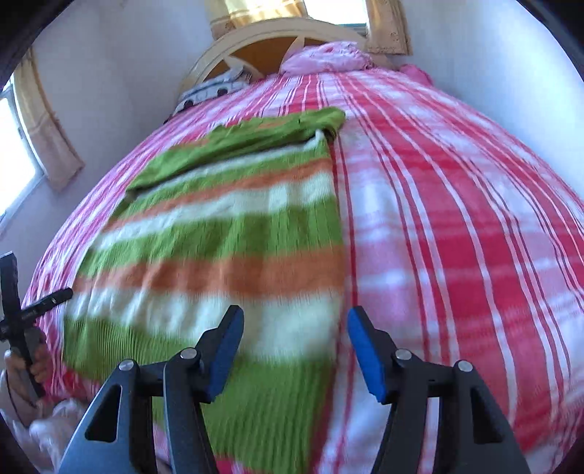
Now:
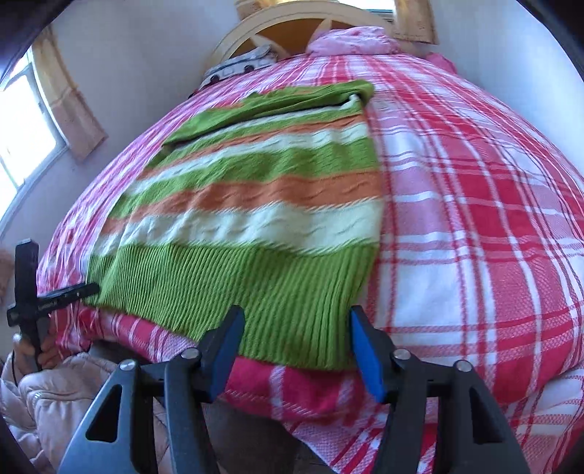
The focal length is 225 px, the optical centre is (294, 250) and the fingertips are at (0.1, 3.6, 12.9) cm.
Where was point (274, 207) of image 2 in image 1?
[222, 298]
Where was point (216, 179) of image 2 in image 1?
[167, 252]
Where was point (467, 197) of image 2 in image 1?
[446, 270]
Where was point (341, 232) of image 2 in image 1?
[294, 340]
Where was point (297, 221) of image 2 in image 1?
[246, 319]
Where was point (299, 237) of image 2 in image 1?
[249, 339]
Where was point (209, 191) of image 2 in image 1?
[160, 269]
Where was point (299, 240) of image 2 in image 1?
[250, 342]
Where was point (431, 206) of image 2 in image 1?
[401, 293]
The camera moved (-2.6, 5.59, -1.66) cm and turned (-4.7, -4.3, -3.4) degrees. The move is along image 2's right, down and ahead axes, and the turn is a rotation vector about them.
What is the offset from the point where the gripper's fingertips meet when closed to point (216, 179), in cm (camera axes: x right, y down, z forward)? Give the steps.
In image 1: (167, 252)
Lens distortion: too large to triangulate
Depth by eye ≈ 22.2 cm
Right of the camera ≈ -8.4 cm
Down from the camera ≈ -7.7 cm
Offset = (right, down, depth) − fingertips = (-8.4, -7.7, 22.2) − (0.1, 3.6, 12.9) = (-8.5, -11.3, 9.3) cm
Is that point where the fingertips would close? no
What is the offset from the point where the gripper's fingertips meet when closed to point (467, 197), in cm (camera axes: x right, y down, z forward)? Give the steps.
In image 1: (446, 270)
Lens distortion: too large to triangulate
Depth by eye ≈ 14.2 cm
Right of the camera ≈ 14.4 cm
Down from the camera ≈ -4.4 cm
Offset = (right, down, depth) − fingertips = (14.4, -4.4, 14.2) − (0.1, 3.6, 12.9) = (14.3, -8.0, 1.3) cm
Is that point where the fingertips would close? no
